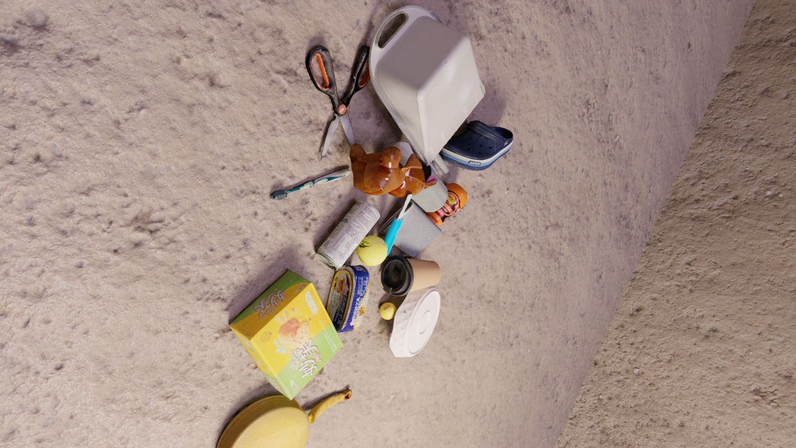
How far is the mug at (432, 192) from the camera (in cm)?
127.3
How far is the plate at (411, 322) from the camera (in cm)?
141.8
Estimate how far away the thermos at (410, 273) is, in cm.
132.9
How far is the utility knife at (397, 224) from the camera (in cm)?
121.1
